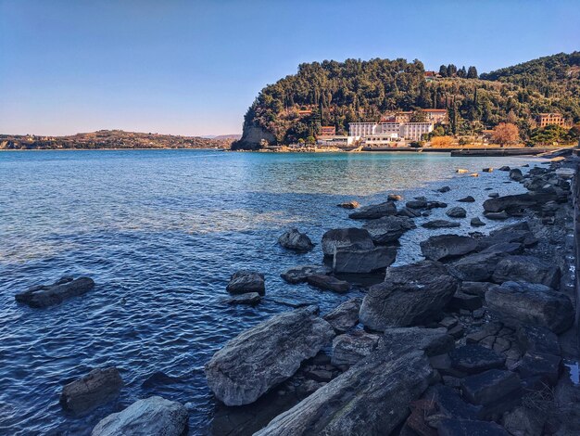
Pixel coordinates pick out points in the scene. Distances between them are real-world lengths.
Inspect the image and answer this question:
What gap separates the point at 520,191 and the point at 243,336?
169 feet

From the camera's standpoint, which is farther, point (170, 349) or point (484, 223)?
point (484, 223)

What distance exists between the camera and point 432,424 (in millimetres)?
7355

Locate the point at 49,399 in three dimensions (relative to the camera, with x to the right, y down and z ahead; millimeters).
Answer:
(-6849, 5160, 10570)

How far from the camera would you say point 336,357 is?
11336mm

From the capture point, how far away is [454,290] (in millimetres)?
13828

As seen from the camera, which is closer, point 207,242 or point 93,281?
point 93,281

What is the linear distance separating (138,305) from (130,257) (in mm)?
7886

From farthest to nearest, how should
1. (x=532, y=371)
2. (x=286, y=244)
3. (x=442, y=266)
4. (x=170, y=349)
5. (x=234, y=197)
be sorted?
1. (x=234, y=197)
2. (x=286, y=244)
3. (x=442, y=266)
4. (x=170, y=349)
5. (x=532, y=371)

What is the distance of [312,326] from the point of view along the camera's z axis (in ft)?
41.1

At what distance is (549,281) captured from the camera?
14445mm

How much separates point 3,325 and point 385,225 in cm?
2139

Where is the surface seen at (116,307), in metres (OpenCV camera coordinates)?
(-7.65, 3.94, 16.34)

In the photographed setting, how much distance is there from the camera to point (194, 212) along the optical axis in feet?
129

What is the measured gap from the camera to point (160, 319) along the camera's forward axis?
1516 centimetres

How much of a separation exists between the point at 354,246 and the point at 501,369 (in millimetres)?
11976

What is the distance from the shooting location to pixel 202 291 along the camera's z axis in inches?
713

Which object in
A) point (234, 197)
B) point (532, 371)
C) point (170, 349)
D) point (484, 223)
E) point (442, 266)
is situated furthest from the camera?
point (234, 197)

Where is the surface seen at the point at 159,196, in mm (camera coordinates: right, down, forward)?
(-18353, -3070, 52312)

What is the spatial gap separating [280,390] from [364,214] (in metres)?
24.9

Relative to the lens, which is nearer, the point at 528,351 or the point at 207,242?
the point at 528,351

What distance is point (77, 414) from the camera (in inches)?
388

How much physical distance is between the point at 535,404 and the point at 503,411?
632 millimetres
